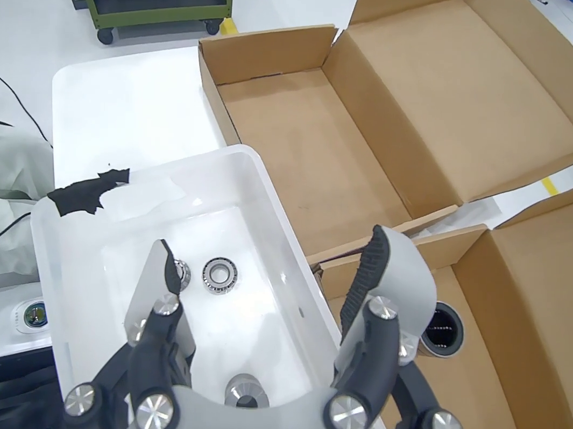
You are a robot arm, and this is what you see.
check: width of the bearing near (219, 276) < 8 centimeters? Yes.
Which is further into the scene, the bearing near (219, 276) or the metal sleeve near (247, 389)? The bearing.
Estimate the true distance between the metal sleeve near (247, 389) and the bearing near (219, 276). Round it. Roughly 12 centimeters.
